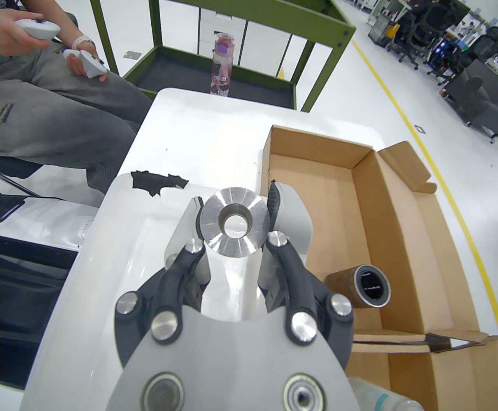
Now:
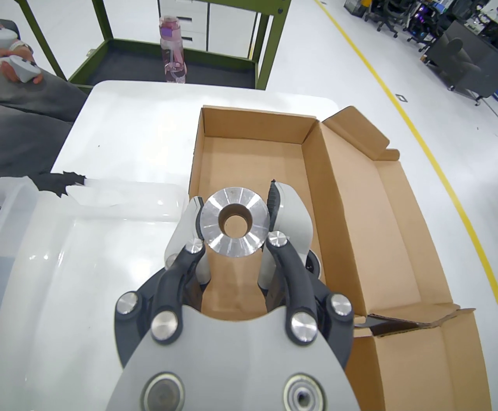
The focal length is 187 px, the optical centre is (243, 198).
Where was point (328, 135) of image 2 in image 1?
[383, 165]
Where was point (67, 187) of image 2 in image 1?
[162, 188]
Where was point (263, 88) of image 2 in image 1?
[308, 111]
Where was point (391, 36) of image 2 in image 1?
[412, 68]
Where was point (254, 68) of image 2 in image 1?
[292, 89]
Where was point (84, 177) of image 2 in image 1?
[187, 182]
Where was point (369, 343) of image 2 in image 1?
[425, 358]
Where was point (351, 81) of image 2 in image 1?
[372, 108]
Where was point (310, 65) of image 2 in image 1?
[334, 89]
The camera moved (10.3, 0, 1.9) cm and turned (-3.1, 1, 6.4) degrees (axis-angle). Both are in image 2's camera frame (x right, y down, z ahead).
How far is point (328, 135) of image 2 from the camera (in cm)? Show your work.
Match in image 1: (383, 165)
Lens distortion: too large to triangulate
Depth ~ 33.6 cm
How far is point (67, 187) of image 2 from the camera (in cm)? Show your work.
Match in image 1: (162, 188)
Lens distortion: too large to triangulate
Depth ~ 21.0 cm
